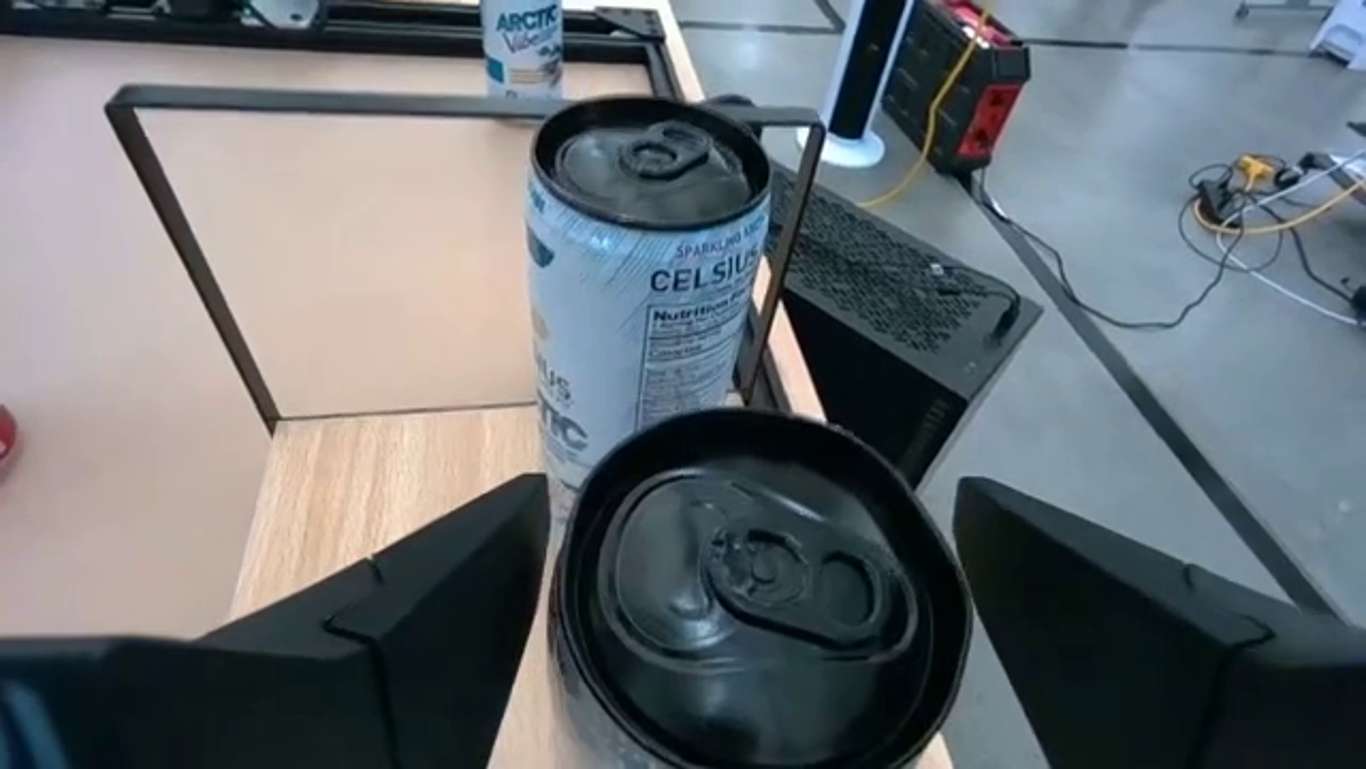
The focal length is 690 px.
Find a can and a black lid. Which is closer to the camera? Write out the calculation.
Can: at (647, 199), depth ≈ 14.7 cm
Black lid: at (756, 577), depth ≈ 9.7 cm
Depths: 9.7 < 14.7
Closer: black lid
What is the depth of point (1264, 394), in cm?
173.0
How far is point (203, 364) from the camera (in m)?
0.351
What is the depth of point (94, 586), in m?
0.272
